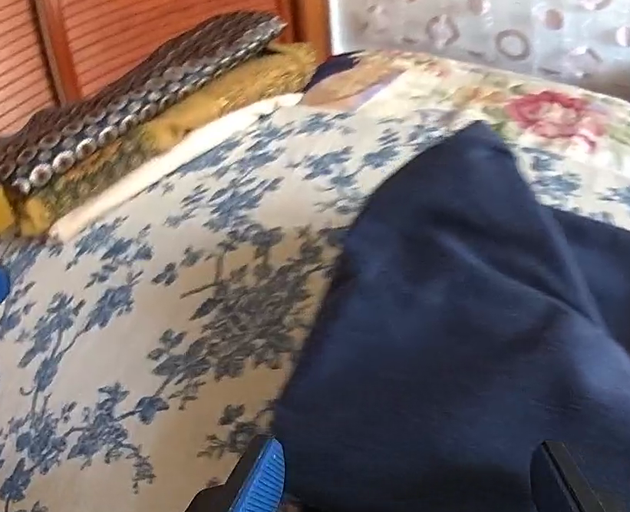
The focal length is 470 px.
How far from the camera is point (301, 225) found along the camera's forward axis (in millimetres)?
282

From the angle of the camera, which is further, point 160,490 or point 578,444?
point 160,490

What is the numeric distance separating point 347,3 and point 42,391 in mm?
2249

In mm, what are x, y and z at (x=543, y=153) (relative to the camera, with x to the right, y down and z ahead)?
(166, -81, 319)

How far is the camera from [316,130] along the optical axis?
38.9cm

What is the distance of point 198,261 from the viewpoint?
0.270m

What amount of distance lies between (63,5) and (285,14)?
2.157 feet

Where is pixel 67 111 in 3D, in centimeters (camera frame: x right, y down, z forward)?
(-22.0, -13.0, 36.0)

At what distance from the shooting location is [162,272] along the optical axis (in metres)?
0.268

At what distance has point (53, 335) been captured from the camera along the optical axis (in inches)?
9.48

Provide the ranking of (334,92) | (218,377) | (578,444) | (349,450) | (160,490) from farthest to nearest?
(334,92), (218,377), (160,490), (349,450), (578,444)

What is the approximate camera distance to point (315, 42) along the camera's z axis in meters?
2.104

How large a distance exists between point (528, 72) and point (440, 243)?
6.377 feet

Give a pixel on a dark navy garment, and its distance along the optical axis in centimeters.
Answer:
(495, 312), 14.3 centimeters

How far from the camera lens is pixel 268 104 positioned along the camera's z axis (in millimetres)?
424

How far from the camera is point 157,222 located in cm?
31.2

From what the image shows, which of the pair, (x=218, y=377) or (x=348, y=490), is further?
(x=218, y=377)

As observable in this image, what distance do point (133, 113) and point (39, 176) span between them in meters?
0.085
